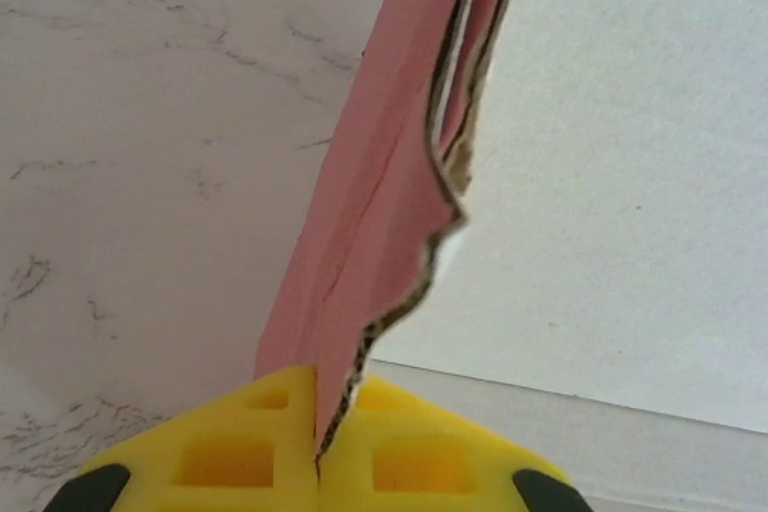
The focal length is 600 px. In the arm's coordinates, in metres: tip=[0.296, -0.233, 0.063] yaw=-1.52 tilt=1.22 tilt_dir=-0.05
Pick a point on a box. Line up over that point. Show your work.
Box: at (637, 191)
Where the gripper would land: (320, 405)
Offset right in the picture ≈ 0.059 m
Offset up in the picture ≈ 0.043 m
Picture right, in the arm's axes = (cos(yaw), sin(yaw)) = (cos(-1.52), sin(-1.52)) = (0.051, -0.999)
Picture up, in the arm's axes = (-sin(yaw), cos(yaw)) = (0.999, 0.051)
Move = offset right × picture right + offset up × picture up = 0.059 × (0.051, -0.999) + 0.043 × (0.999, 0.051) = (0.046, -0.057) m
Goal = tip + move = (0.296, -0.233) + (0.046, -0.057) = (0.342, -0.290) m
Length of the move = √(0.046² + (-0.057)²) = 0.073 m
Lined up to begin with (within 0.02 m)? 0.073 ≥ 0.02, so no
